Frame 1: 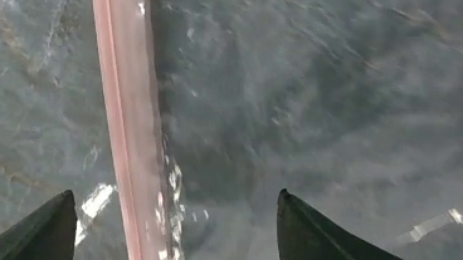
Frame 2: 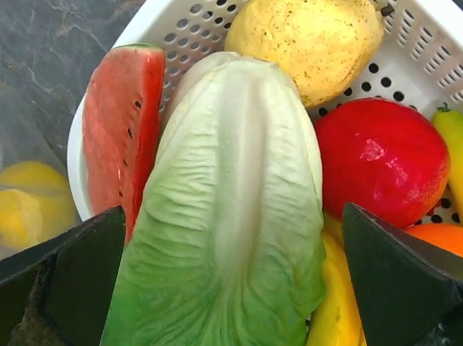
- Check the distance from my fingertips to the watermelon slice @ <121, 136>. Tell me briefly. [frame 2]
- 9 cm in a straight line.
